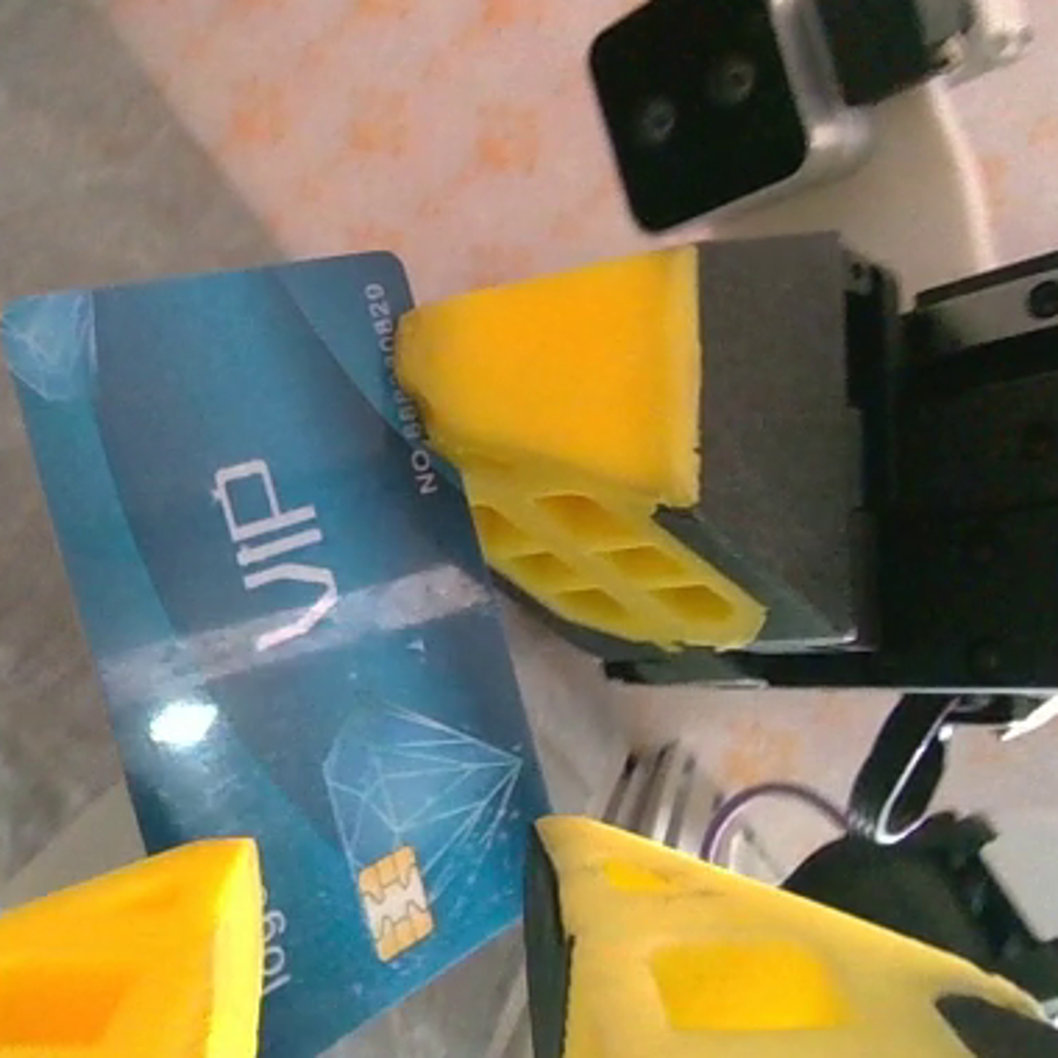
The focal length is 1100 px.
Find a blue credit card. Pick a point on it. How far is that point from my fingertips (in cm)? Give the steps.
Where the fingertips would meet: pixel (404, 881), depth ≈ 9.4 cm
Blue credit card: pixel (265, 535), depth ≈ 12.2 cm
Forward = object depth − fingertip depth = 12.2 − 9.4 = 2.8 cm
Right of the fingertips ≈ -1.5 cm
Down from the fingertips ≈ -2.8 cm
Total distance = √(forward² + right² + down²) = √(2.8² + (-1.5)² + (-2.8)²) = 4.2 cm
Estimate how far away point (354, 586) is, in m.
0.128
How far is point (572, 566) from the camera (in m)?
0.154
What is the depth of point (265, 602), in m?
0.121
